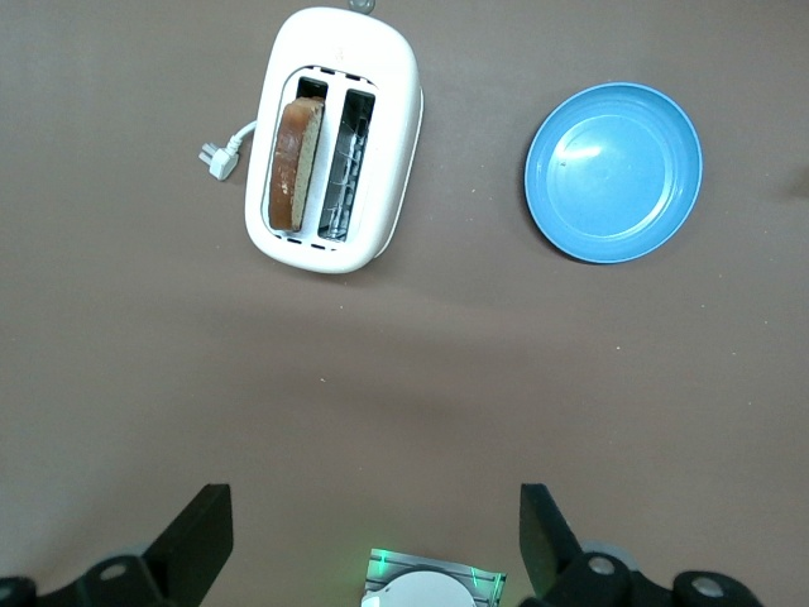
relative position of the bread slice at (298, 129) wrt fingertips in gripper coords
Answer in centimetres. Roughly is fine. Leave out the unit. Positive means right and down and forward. (-7, -18, +21)
